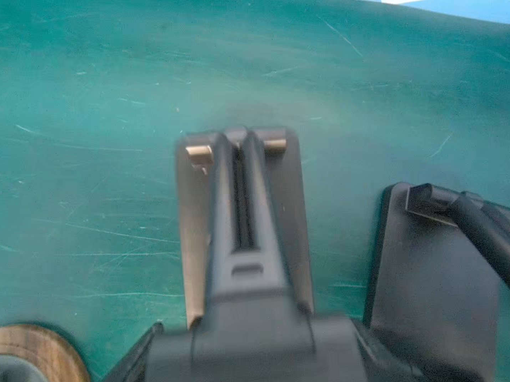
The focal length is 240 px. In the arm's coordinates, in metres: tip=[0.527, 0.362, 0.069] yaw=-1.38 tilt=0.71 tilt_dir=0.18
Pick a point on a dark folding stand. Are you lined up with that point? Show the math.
Dark folding stand: at (241, 222)
Going straight down, the gripper lands at: (247, 318)
Offset right in the picture ≈ -0.003 m
Offset up in the picture ≈ 0.043 m
Picture right, in the arm's axes = (cos(yaw), sin(yaw)) = (cos(-1.38), sin(-1.38)) = (0.190, -0.982)
Picture up, in the arm's axes = (-sin(yaw), cos(yaw)) = (0.982, 0.190)
Move = offset right × picture right + offset up × picture up = -0.003 × (0.190, -0.982) + 0.043 × (0.982, 0.190) = (0.042, 0.011) m
New position = tip + move = (0.527, 0.362) + (0.042, 0.011) = (0.569, 0.373) m
Length of the move = √(0.042² + 0.011²) = 0.043 m
Lined up (within 0.02 m)? 0.043 ≥ 0.02, so no
